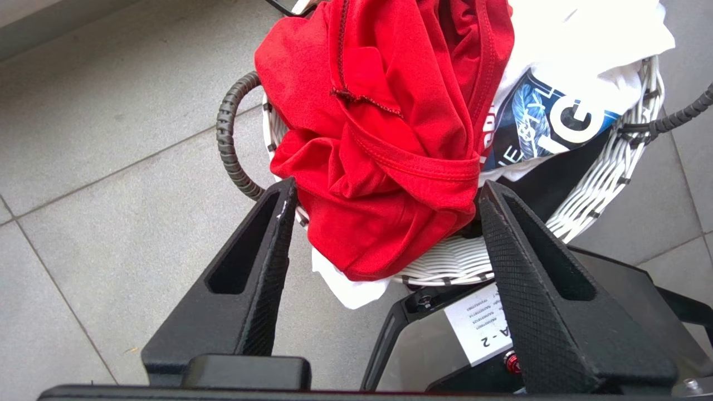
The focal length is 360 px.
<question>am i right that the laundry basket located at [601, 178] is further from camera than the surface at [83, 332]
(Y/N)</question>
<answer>N</answer>
